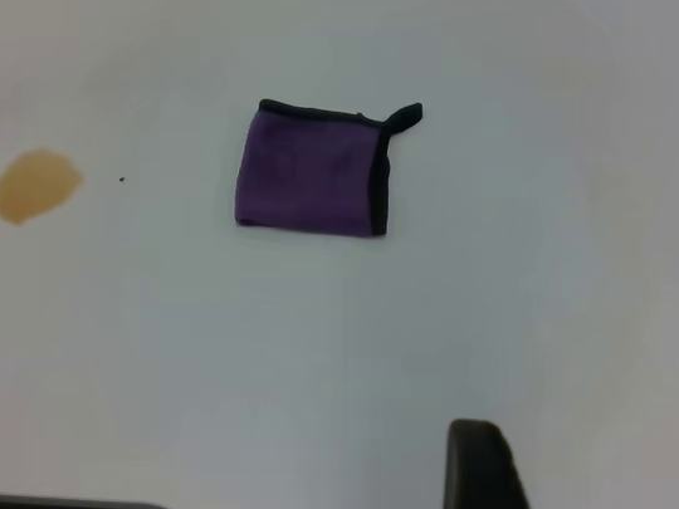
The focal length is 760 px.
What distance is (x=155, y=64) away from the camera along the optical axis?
2.161 feet

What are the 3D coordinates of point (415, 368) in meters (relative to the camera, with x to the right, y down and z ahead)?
(0.051, 0.077, 0.514)

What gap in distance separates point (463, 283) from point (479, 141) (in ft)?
0.443

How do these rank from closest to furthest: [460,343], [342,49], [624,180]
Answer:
[460,343], [624,180], [342,49]

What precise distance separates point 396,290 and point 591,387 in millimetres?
143

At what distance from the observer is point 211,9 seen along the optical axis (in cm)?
69.8

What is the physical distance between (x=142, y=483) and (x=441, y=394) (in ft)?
0.650

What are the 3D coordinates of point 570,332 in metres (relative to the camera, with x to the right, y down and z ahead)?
(0.158, 0.054, 0.533)

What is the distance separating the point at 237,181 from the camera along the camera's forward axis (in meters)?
0.593

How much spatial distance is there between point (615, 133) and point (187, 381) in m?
0.392

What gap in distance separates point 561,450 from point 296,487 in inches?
6.62

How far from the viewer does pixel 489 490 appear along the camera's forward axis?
10.1 centimetres

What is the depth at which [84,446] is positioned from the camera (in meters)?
0.478

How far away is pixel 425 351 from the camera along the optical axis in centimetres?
52.2

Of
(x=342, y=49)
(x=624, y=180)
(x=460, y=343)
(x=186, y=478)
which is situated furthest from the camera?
(x=342, y=49)

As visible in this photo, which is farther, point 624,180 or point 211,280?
point 624,180

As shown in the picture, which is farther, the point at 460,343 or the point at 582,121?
the point at 582,121

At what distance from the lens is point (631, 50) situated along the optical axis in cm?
68.4

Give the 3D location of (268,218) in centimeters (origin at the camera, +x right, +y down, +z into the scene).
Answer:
(-5.3, -2.7, 57.0)

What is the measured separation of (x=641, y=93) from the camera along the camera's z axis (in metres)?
0.657

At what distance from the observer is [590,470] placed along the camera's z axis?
0.481m

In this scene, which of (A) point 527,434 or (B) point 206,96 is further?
(B) point 206,96

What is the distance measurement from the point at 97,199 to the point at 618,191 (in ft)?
1.308
